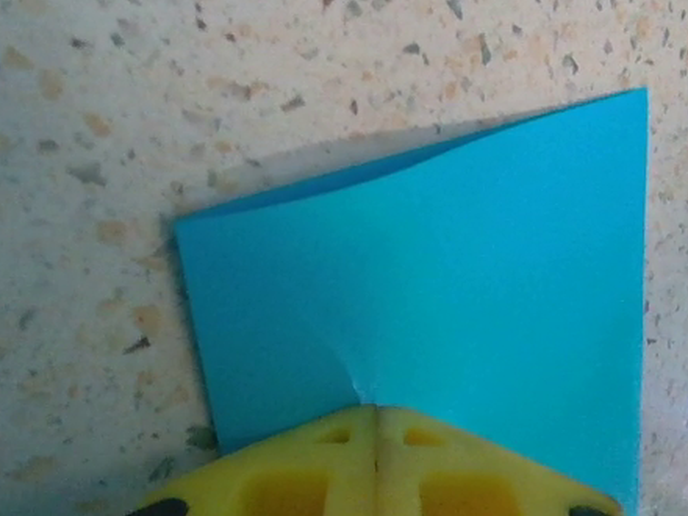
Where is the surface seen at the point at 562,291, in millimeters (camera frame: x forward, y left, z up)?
(119, -43, -7)

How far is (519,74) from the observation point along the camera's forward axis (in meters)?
0.097

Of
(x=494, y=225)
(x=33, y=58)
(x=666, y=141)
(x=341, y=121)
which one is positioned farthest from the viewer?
(x=666, y=141)

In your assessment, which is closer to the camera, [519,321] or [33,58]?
[33,58]

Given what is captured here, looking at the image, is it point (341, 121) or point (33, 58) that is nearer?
point (33, 58)

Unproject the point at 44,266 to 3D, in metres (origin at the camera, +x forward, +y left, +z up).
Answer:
(0.065, 0.031, -0.001)

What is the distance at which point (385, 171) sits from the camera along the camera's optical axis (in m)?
0.087

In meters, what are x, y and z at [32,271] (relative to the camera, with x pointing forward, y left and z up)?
(0.064, 0.032, -0.001)

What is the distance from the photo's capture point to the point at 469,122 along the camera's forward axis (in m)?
0.094

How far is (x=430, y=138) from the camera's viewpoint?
90 millimetres

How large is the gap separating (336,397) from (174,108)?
0.048 metres

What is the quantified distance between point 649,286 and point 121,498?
11.6 cm

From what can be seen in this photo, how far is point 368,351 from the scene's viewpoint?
9.4 cm

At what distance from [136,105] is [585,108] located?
8.0cm

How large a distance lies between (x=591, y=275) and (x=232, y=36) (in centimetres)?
8.8

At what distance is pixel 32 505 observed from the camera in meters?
0.070

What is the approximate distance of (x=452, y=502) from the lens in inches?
2.91

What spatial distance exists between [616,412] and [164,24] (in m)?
0.128

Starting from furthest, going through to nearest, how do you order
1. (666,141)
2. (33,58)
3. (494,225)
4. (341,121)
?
(666,141)
(494,225)
(341,121)
(33,58)

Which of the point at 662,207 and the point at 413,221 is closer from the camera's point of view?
the point at 413,221

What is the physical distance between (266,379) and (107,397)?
20mm

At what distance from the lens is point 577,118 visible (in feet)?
0.352

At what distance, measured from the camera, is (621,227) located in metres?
0.124
